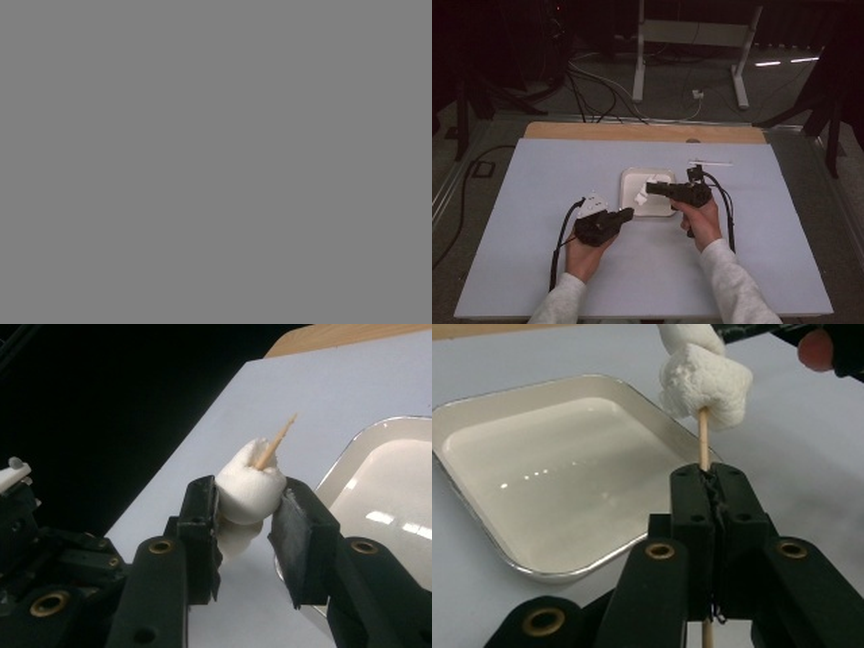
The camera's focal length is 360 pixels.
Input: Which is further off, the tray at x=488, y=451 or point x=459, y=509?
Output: The tray at x=488, y=451
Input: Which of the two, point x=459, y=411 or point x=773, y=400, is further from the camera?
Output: Point x=773, y=400
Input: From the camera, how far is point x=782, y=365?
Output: 16.9 in
